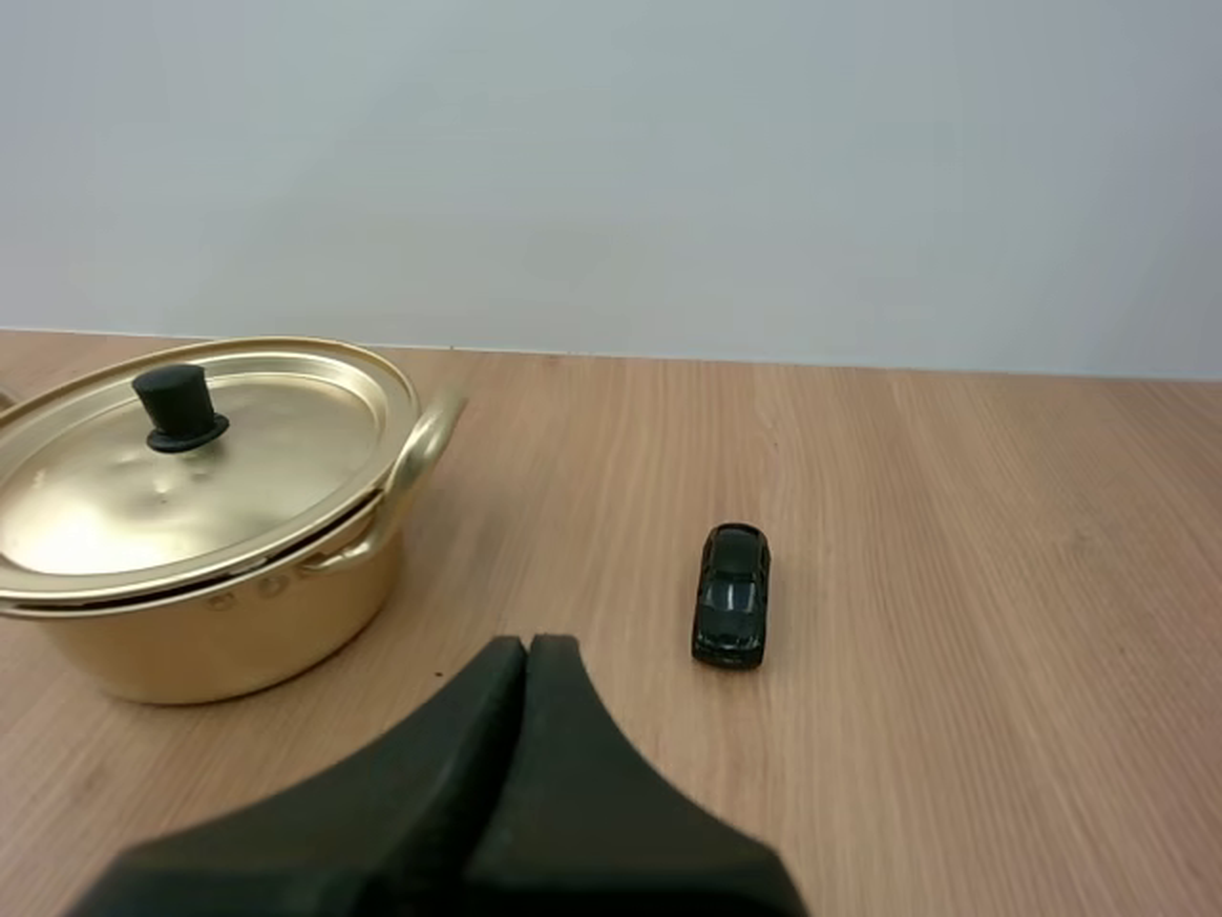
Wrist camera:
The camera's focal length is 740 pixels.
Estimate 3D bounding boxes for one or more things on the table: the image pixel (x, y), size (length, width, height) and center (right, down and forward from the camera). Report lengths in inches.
1. black toy car: [734, 585]; [2.4, 1.0, 0.8]; [1.9, 2.2, 11.4] in

